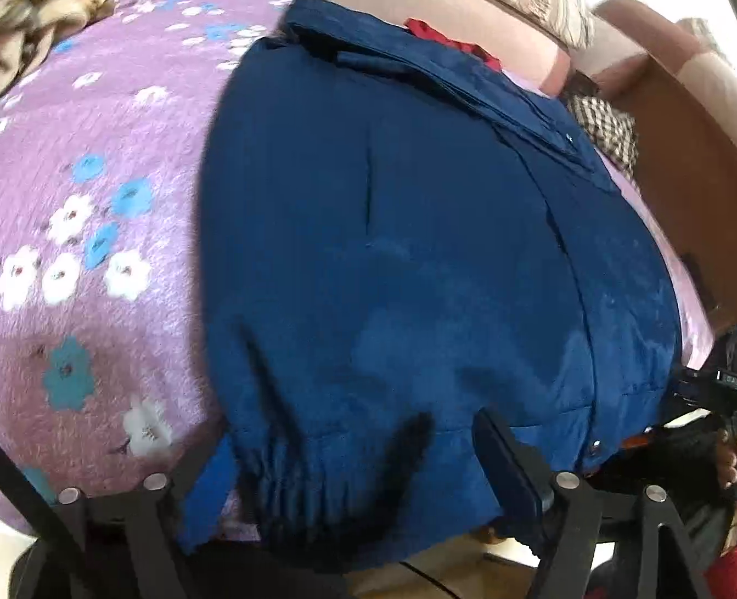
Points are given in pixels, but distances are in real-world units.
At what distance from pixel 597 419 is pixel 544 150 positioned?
0.993 ft

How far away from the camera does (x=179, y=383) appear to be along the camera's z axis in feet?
0.307

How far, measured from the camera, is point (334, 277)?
131mm

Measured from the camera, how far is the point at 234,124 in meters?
0.153

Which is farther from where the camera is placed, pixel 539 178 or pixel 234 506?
pixel 539 178

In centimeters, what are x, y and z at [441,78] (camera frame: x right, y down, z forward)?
(7.2, -22.1, 27.6)

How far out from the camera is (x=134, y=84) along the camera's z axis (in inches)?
5.92

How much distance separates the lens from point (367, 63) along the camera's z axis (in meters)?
0.242

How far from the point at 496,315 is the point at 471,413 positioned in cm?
5.3

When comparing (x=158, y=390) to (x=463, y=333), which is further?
(x=463, y=333)

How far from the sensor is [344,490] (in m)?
0.099

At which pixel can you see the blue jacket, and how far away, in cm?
(421, 262), 15.5 cm

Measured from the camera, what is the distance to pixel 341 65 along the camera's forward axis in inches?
9.27

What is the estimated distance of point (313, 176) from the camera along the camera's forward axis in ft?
0.509

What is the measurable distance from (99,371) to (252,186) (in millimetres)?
98

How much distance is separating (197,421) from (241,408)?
0.016 metres

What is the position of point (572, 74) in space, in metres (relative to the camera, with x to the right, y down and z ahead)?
(0.552, -0.623, 0.636)

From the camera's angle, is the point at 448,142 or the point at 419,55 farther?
the point at 419,55
